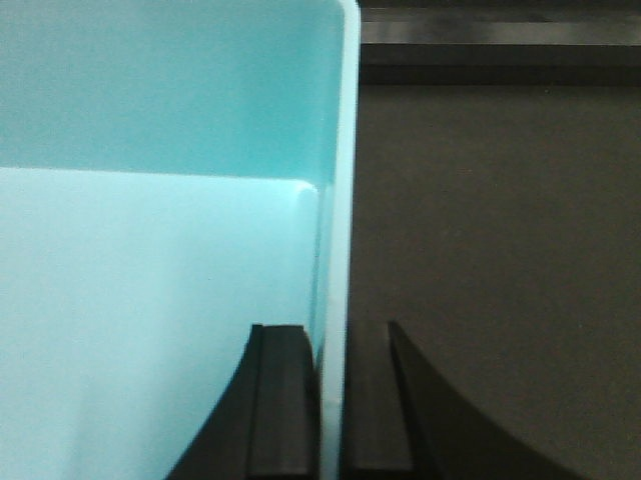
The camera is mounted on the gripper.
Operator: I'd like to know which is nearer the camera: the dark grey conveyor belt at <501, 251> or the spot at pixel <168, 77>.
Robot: the spot at pixel <168, 77>
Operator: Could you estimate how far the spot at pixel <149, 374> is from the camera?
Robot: Maybe 8.2 inches.
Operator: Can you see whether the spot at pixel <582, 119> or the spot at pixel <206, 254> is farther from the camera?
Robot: Probably the spot at pixel <582, 119>.
